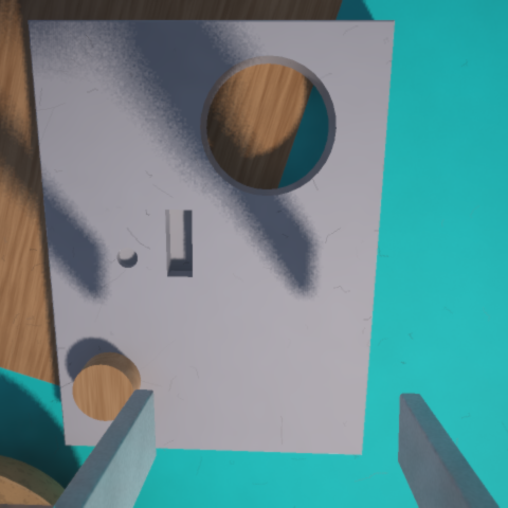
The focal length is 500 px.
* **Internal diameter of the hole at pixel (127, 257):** 8 millimetres
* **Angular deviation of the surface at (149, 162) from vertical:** 90 deg
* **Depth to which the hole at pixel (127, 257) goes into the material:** 4 millimetres
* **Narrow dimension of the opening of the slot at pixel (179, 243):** 10 millimetres
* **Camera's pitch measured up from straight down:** 14 deg
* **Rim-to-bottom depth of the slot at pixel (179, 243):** 8 millimetres
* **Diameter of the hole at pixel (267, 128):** 46 millimetres
